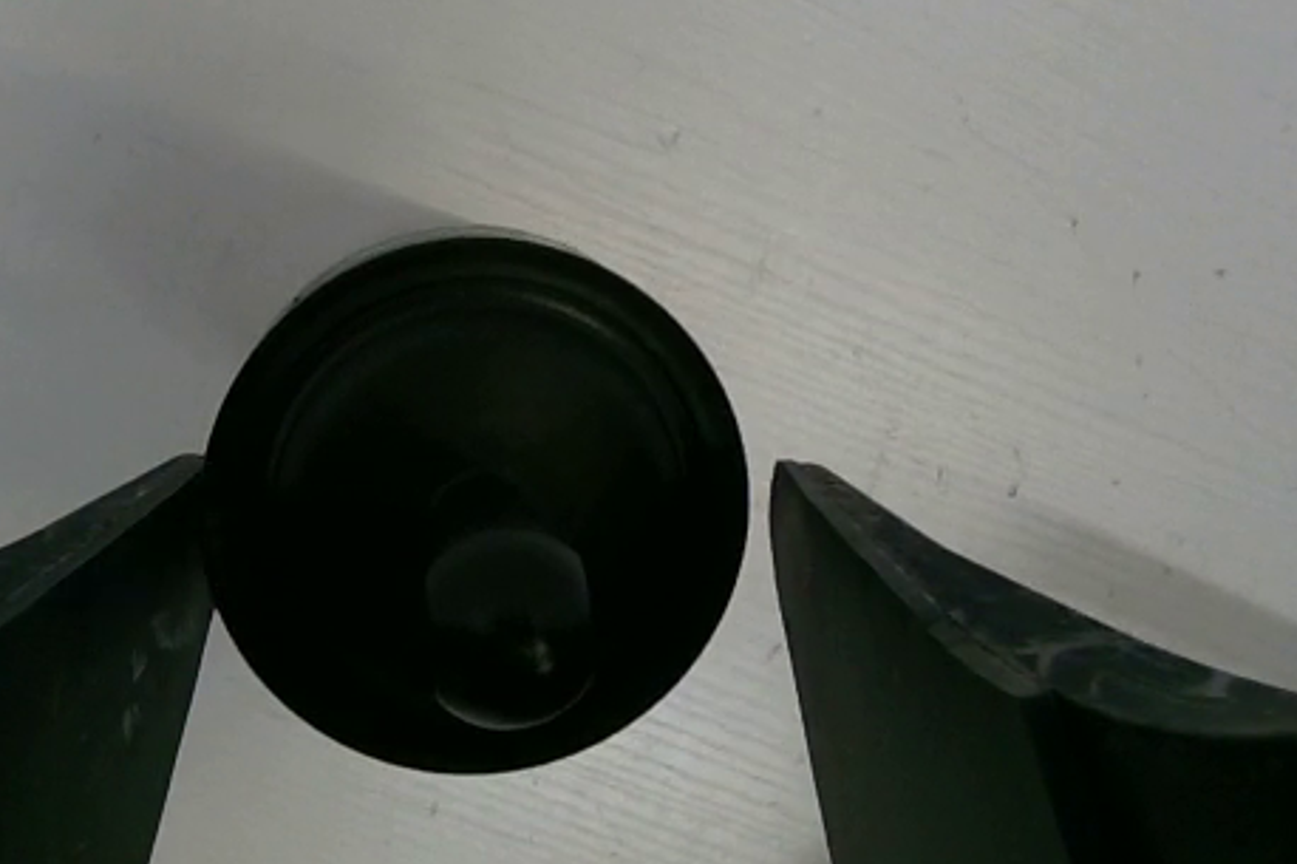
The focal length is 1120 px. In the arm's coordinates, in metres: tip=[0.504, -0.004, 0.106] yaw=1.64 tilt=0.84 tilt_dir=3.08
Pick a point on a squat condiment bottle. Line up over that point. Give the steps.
Squat condiment bottle: pixel (457, 607)
Going straight down, the gripper lands at: (493, 484)
Offset right in the picture ≈ -0.009 m
Offset up in the picture ≈ 0.000 m
Picture right, in the arm's axes = (cos(yaw), sin(yaw)) = (cos(1.64), sin(1.64)) = (-0.069, 0.998)
Picture up, in the arm's axes = (-sin(yaw), cos(yaw)) = (-0.998, -0.069)
Move = offset right * picture right + offset up * picture up = -0.009 * (-0.069, 0.998) + 0.000 * (-0.998, -0.069) = (0.001, -0.009) m
New position = tip + move = (0.504, -0.004) + (0.001, -0.009) = (0.505, -0.013) m
Length of the move = sqrt(0.001^2 + (-0.009)^2) = 0.009 m
Lined up before moving (within 0.02 m)? 0.009 < 0.02, so yes
